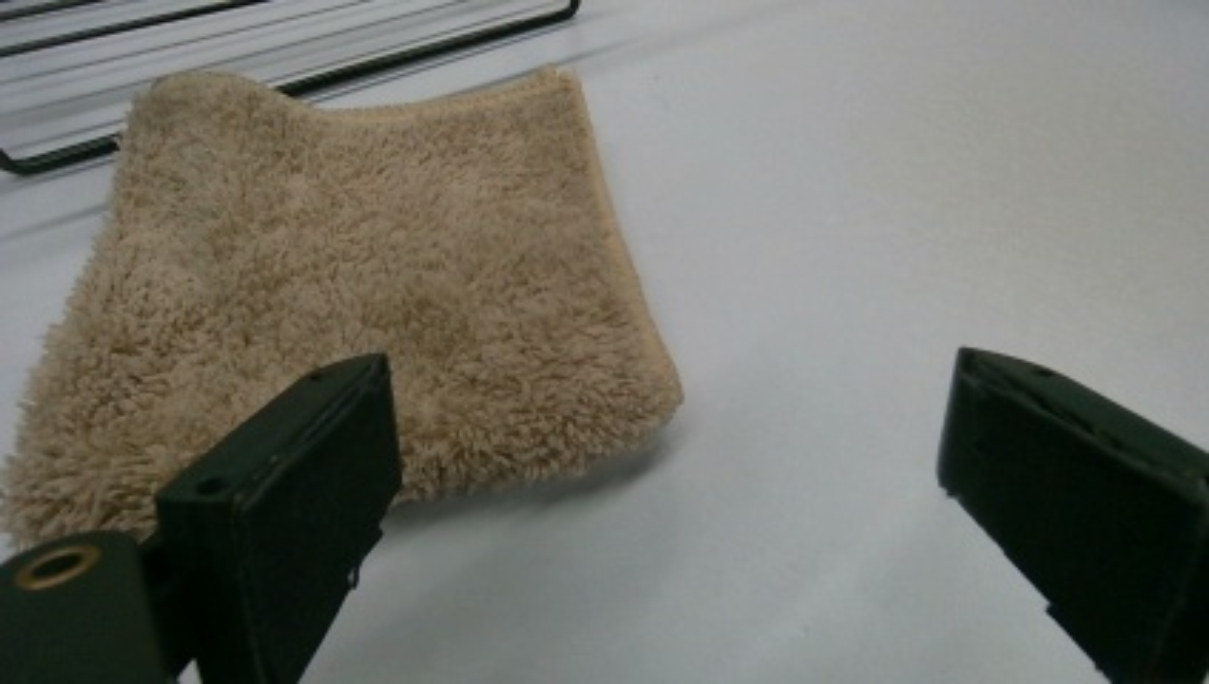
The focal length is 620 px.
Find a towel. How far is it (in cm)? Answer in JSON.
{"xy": [369, 286], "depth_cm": 14.1}
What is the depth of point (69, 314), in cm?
12.4
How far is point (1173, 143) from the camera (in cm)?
23.8
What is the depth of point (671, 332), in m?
0.165
